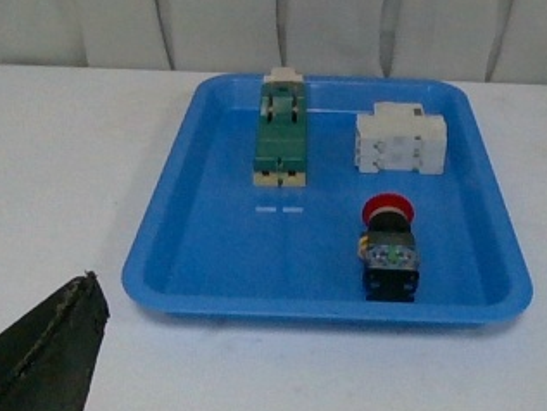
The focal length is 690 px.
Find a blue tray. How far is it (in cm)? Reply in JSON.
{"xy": [228, 247], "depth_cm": 50.9}
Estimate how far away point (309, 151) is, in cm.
62.3
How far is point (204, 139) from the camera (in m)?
0.61
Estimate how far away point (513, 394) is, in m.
0.40
